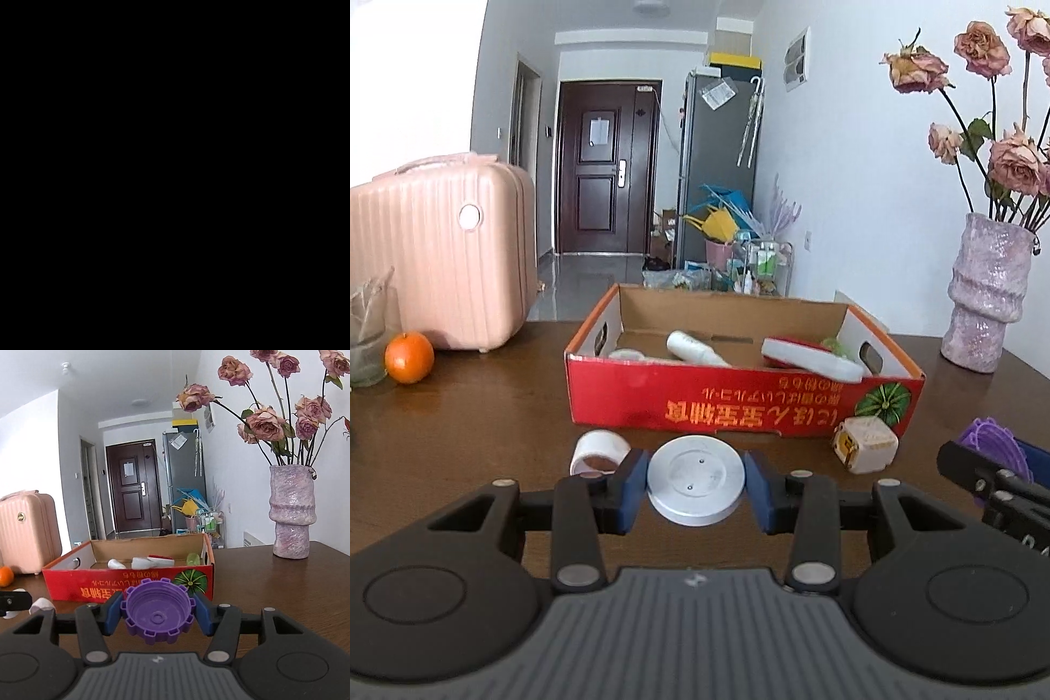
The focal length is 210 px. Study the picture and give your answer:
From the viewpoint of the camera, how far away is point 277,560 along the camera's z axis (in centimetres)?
49.4

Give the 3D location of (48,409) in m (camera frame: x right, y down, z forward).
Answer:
(-1.810, -1.793, 2.314)

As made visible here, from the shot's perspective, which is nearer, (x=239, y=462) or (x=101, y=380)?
(x=239, y=462)

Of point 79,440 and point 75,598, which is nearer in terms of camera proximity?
point 75,598

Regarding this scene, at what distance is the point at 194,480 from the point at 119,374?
6.591 feet

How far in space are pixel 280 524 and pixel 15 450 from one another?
351.9 centimetres

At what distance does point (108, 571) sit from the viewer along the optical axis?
1.085ft

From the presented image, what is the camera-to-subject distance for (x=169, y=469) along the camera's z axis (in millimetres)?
3051

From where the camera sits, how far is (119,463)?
4669mm

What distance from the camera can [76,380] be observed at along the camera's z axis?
219.9cm

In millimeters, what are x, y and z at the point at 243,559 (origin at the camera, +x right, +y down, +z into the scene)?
(183, 89, 524)

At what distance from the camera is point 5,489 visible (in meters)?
2.462

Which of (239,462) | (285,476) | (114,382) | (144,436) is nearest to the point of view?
(285,476)

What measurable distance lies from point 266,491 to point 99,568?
3.218 ft

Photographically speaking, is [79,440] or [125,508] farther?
[125,508]

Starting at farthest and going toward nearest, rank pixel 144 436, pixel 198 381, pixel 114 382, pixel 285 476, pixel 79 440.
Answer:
pixel 144 436
pixel 79 440
pixel 114 382
pixel 198 381
pixel 285 476

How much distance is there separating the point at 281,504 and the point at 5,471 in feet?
11.954

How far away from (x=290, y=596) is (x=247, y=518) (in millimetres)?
1209

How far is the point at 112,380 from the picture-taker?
8.133ft

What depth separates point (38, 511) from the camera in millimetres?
489

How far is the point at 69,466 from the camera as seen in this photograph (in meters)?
2.830

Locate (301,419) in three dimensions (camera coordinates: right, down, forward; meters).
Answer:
(0.274, -0.233, 0.342)

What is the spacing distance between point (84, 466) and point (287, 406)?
3.694 metres
